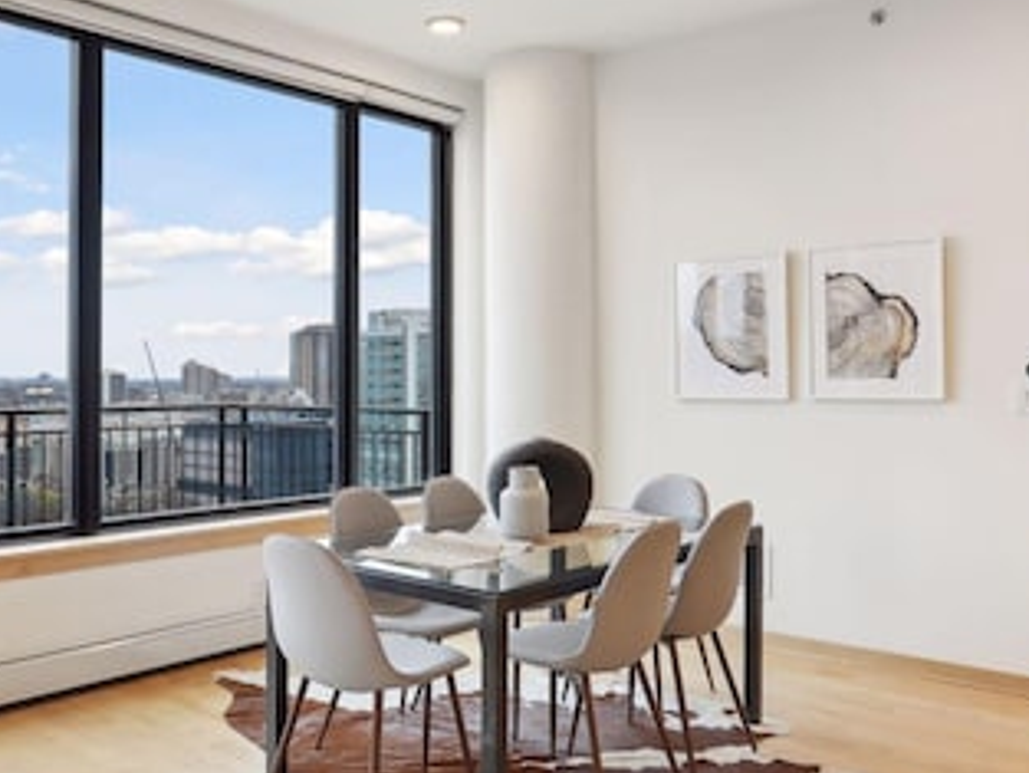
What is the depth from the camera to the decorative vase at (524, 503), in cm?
335.9
